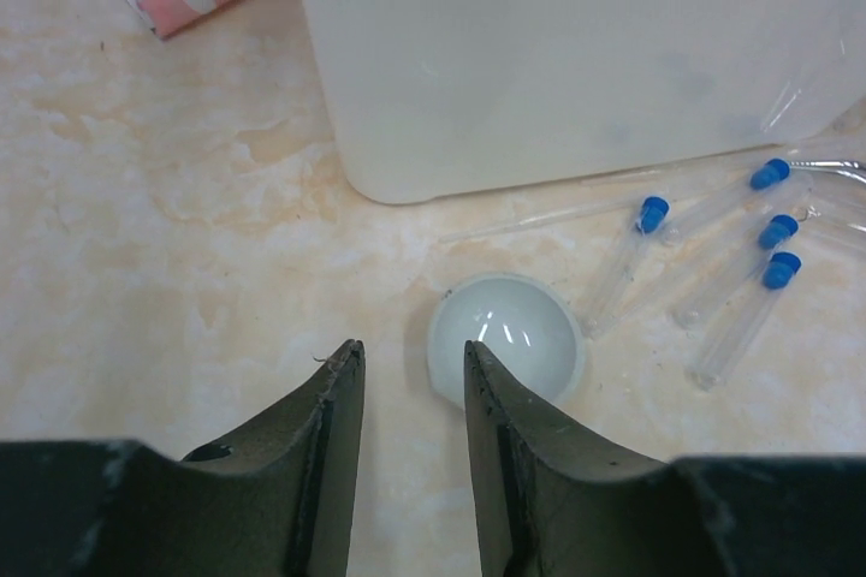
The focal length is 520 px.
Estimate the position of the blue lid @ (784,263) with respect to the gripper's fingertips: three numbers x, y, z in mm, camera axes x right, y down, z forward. (179, -31, 99)
